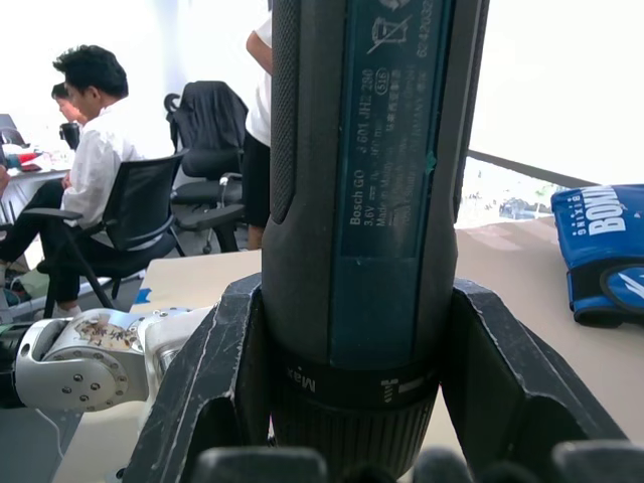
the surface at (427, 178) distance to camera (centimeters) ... 6.1
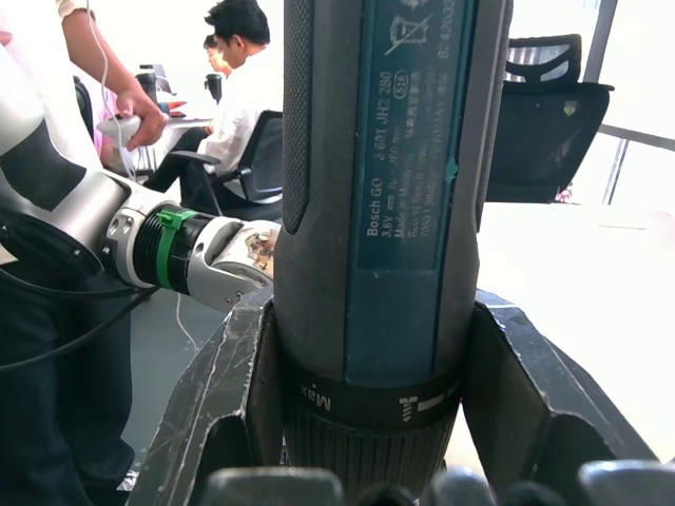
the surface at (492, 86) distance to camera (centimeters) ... 6.1
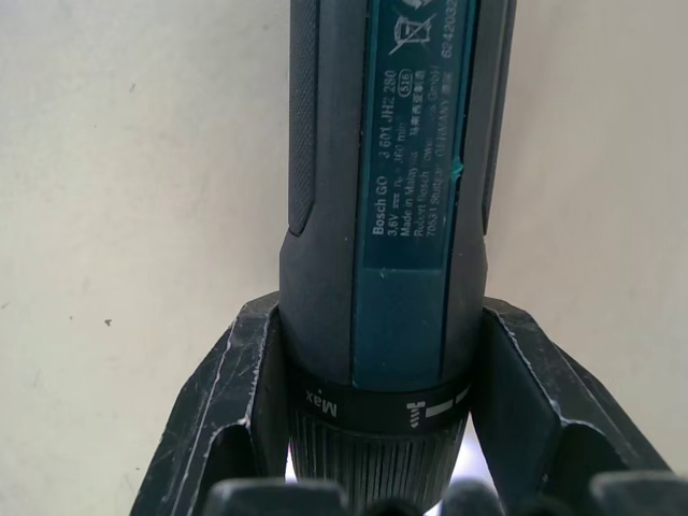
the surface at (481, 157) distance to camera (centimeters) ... 6.5
